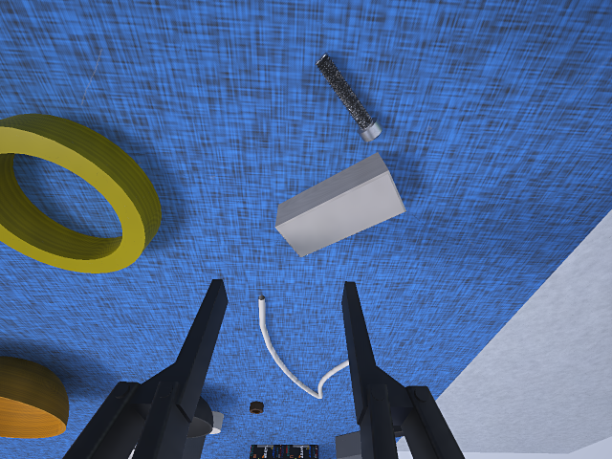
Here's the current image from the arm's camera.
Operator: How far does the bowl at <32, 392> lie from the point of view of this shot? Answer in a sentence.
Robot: Looking through the camera, the bowl at <32, 392> is about 27.9 cm away.
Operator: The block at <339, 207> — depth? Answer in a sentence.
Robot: The camera sees the block at <339, 207> at a depth of 14.8 cm.
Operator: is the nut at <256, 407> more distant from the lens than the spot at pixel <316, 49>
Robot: Yes
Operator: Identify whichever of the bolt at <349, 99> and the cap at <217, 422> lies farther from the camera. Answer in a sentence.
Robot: As for the bolt at <349, 99> and the cap at <217, 422>, the farther away is the cap.
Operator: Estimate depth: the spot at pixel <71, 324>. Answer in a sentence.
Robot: From the viewpoint of this photo, the spot at pixel <71, 324> is 26.8 cm away.
